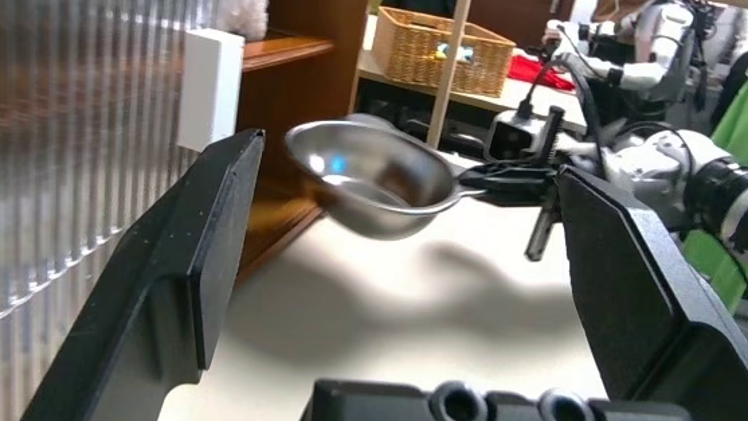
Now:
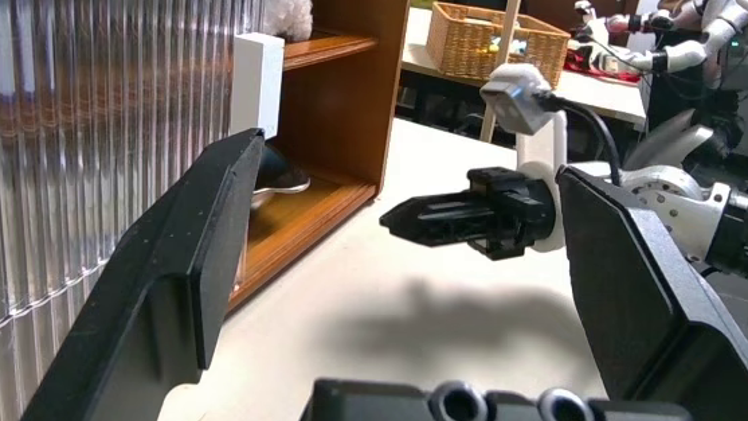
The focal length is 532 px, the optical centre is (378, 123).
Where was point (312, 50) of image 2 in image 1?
[267, 51]
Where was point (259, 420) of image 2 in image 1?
out of view
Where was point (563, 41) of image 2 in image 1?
[508, 49]
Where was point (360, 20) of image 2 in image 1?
[317, 21]
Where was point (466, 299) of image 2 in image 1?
[429, 318]
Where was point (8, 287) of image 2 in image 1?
out of view
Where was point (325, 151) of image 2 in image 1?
[275, 160]
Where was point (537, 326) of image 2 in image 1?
[504, 345]
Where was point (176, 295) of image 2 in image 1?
on the gripper
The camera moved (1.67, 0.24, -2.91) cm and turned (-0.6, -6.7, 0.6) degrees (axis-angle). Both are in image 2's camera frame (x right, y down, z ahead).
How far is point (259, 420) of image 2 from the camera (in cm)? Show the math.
In image 1: out of view, so can't triangulate
Estimated depth ≈ 29.2 cm
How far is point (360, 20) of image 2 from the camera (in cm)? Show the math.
In image 1: (317, 21)
Lens distortion: small
With the camera's turn undone = (317, 21) rotated by (0.6, 6.7, -0.6) degrees = (378, 16)
Parallax in x = 378 - 360 = 18 px
Pixels from centre = 378 - 378 = 0 px
Depth = (focal length · move right - pixels from centre · move ahead) / parallax = (532 · 1.67 - 0 · (-2.91)) / 18 = (888.44 - 0) / 18 = 888.44 / 18 = 49.4 cm
